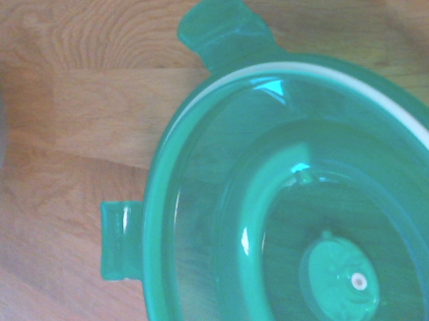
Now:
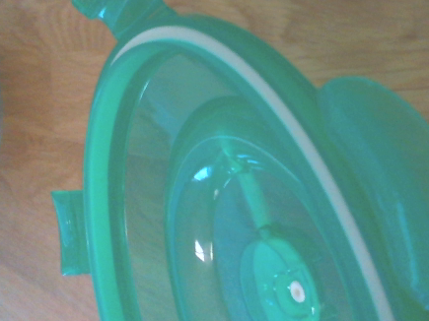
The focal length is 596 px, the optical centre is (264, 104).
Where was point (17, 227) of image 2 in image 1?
[22, 236]
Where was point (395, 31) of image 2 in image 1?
[370, 58]
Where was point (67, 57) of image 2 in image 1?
[70, 75]
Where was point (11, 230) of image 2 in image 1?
[16, 239]
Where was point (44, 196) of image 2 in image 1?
[49, 206]
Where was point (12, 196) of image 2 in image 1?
[17, 206]
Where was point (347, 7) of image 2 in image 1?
[328, 36]
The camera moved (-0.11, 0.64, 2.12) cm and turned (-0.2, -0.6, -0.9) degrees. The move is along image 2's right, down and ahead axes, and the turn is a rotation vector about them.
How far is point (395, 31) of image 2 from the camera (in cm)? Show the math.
Same point in image 1: (370, 58)
Lens distortion: small
Corrected for the turn = (370, 58) rotated by (0.2, 0.6, 0.9) degrees = (377, 58)
Disparity in y = 58 − 31 = 27 px
Pixels from centre = 58 − 104 = -46 px
Depth = (focal length × move down − pixels from centre × move ahead) / disparity = (596 × 0.64 − (-46) × 2.12) / 27 = (381.44 − (-97.52)) / 27 = 478.96 / 27 = 17.7 cm
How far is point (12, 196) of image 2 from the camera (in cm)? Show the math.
Same point in image 1: (17, 206)
Lens distortion: small
Corrected for the turn = (17, 206) rotated by (0.2, 0.6, 0.9) degrees = (23, 200)
Disparity in x = 23 − 12 = 11 px
Pixels from centre = 23 − 264 = -241 px
Depth = (focal length × move right − pixels from centre × move ahead) / disparity = (596 × (-0.11) − (-241) × 2.12) / 11 = (-65.56 − (-510.92)) / 11 = 445.36 / 11 = 40.5 cm
